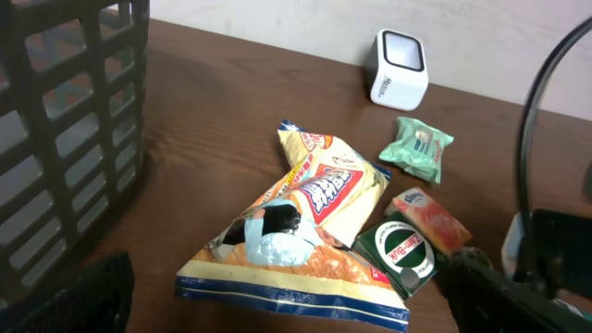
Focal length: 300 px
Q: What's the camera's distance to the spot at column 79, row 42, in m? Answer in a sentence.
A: The distance from the camera to the spot at column 79, row 42 is 0.132 m.
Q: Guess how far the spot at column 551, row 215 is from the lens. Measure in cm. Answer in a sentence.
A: The spot at column 551, row 215 appears at a camera distance of 18.9 cm.
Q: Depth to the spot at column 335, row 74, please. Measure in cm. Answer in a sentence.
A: From the viewpoint of this photo, the spot at column 335, row 74 is 54.0 cm away.
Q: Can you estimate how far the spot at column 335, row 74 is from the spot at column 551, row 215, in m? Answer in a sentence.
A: A string stretched from the spot at column 551, row 215 to the spot at column 335, row 74 would measure 0.414 m.
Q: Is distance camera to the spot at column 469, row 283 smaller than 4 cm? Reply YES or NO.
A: NO
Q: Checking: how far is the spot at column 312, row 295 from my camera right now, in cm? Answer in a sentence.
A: The spot at column 312, row 295 sits 18.3 cm from the camera.
